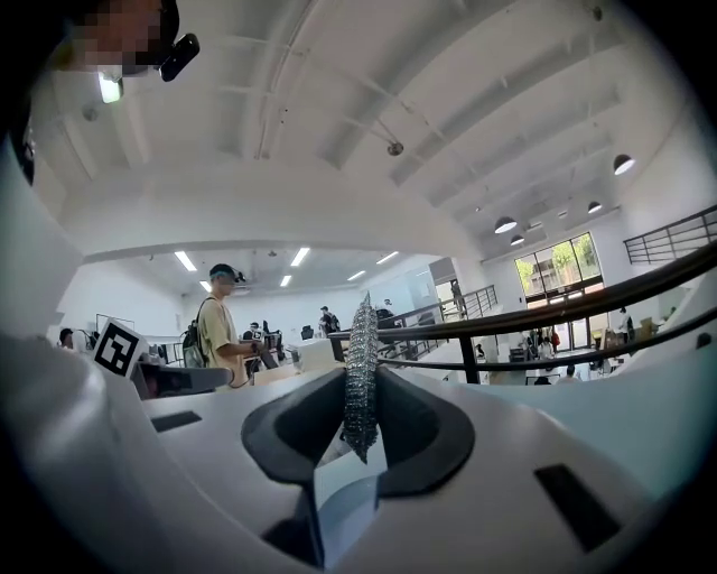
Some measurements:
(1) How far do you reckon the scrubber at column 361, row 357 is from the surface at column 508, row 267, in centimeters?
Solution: 758.9 centimeters
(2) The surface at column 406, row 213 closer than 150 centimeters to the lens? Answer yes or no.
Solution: no
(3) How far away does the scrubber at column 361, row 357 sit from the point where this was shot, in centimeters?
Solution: 10.1 centimeters
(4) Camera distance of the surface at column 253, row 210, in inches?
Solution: 65.6 inches
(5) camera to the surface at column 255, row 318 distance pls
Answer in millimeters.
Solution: 5191 millimeters
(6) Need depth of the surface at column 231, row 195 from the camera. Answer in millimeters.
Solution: 1537 millimeters
